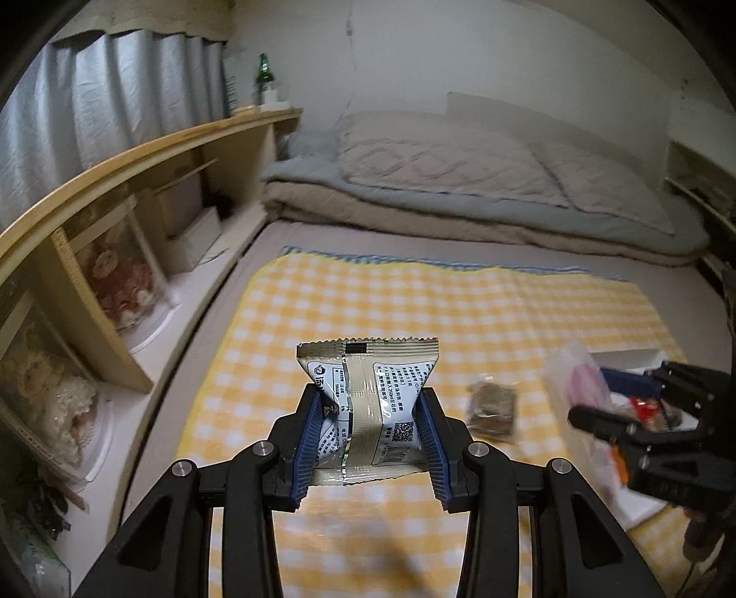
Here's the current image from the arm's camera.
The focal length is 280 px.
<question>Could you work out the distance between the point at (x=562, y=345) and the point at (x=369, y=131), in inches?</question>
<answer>roughly 31.4 in</answer>
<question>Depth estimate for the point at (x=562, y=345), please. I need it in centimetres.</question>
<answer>roughly 41.5 cm</answer>
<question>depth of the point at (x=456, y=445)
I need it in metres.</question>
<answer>roughly 0.080 m</answer>
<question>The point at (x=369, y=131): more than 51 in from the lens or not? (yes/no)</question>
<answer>no</answer>
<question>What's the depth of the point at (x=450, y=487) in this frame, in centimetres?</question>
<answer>roughly 6.5 cm</answer>
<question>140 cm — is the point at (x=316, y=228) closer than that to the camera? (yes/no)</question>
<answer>yes</answer>
